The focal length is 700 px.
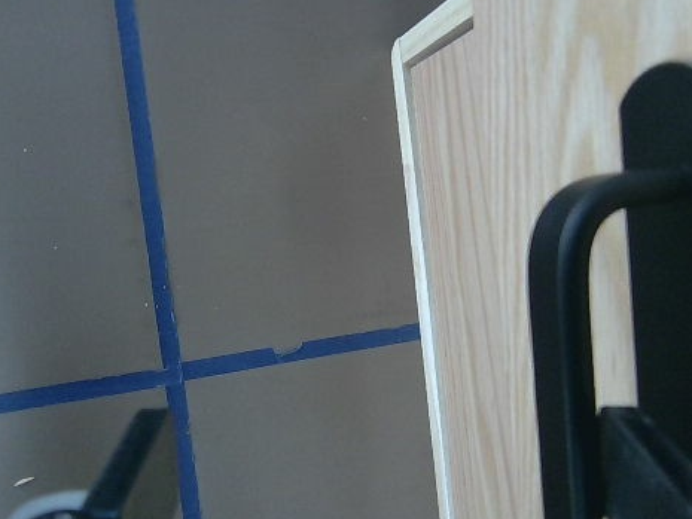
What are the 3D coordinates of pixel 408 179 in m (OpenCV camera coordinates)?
(0.034, -0.044, 0.386)

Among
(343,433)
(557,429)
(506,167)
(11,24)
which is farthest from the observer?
(343,433)

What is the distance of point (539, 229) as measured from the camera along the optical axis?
5.93 inches

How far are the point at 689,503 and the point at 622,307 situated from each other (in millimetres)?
99

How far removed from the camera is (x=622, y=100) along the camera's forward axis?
190 millimetres

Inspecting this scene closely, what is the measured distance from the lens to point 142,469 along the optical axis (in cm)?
11.9

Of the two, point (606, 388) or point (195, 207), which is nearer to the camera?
point (606, 388)

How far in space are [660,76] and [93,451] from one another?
31.0 centimetres

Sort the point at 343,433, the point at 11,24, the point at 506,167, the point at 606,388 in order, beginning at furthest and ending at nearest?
the point at 343,433 > the point at 11,24 > the point at 506,167 > the point at 606,388

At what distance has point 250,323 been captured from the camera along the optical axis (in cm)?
37.3

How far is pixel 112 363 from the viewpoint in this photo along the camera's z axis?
355 millimetres

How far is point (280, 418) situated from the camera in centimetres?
37.9

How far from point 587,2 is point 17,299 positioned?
0.938 ft

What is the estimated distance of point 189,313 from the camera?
14.32 inches

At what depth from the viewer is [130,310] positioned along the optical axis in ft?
1.17

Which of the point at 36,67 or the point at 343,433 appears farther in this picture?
the point at 343,433

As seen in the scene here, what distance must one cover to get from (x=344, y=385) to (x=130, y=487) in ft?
0.92

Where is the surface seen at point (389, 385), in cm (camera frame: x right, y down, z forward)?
(2.4, 7.2, 39.5)

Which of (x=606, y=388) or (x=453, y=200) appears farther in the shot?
(x=453, y=200)

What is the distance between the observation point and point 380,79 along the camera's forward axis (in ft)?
1.26

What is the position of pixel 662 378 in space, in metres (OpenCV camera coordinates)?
(0.081, 0.031, 0.180)

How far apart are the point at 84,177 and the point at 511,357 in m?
0.22

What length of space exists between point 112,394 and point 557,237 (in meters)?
0.28
